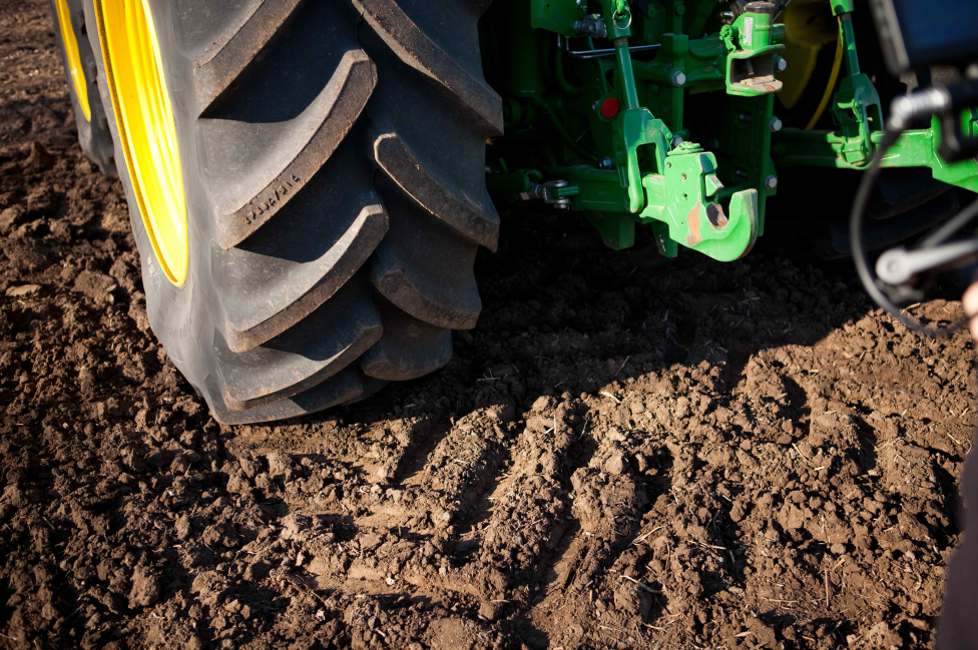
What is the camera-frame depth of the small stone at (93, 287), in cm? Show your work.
Edge pixels: (74, 281), (114, 297)
Physical span parallel to the image plane ≈ 16.0 cm
Span in pixels = sqrt((114 - 74)^2 + (297 - 281)^2) = 43 px
Focal length ≈ 800 px
Distance = focal length * physical span / span in pixels = 800 * 16.0 / 43 = 297.7 cm
